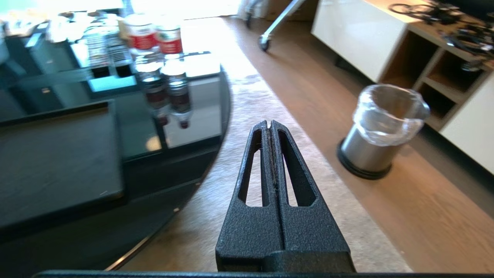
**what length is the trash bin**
0.366 m

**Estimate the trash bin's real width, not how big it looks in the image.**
0.196 m

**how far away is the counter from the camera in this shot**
0.472 m

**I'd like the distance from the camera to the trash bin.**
0.818 m

